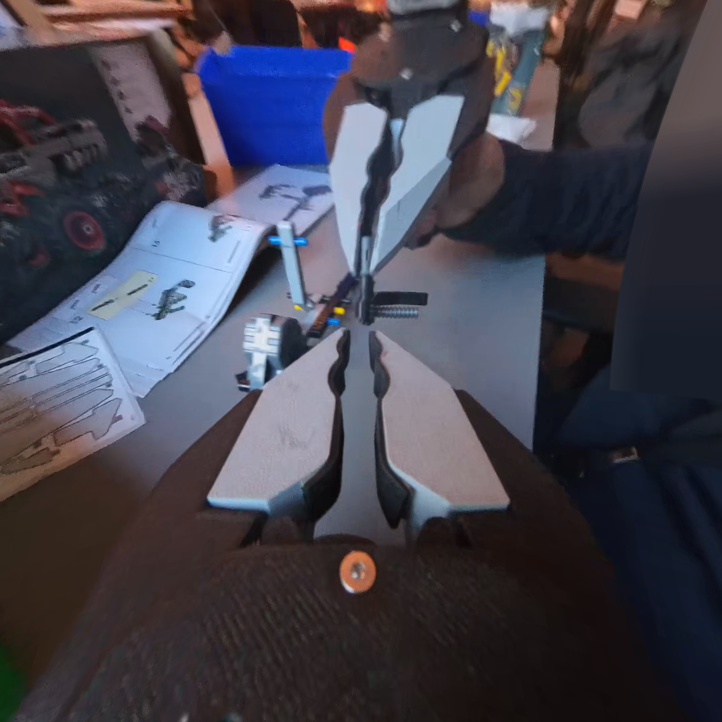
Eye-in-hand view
(1) Say the depth of point (97, 331).
(A) 0.142 metres (B) 0.088 metres (C) 0.229 metres (D) 0.370 metres
Solution: (C)
(2) The table at (469, 351) or the black pin at (400, 299): which one is farther away from the camera?
(A) the table (B) the black pin
Solution: (A)
(3) Find the depth of point (537, 108).
(A) 0.762 metres (B) 0.448 metres (C) 0.264 metres (D) 1.296 metres
Solution: (A)
(4) Can you tell how far point (78, 234) is from the camera?
(A) 0.110 metres (B) 0.244 metres (C) 0.164 metres
Solution: (B)
(5) Out of point (53, 570) and point (614, 26), which is closer in?
(A) point (614, 26) (B) point (53, 570)
Solution: (B)
(6) Say how much deeper point (240, 121) sits than point (109, 138).
(A) 0.315 metres (B) 0.654 metres (C) 0.152 metres
Solution: (C)
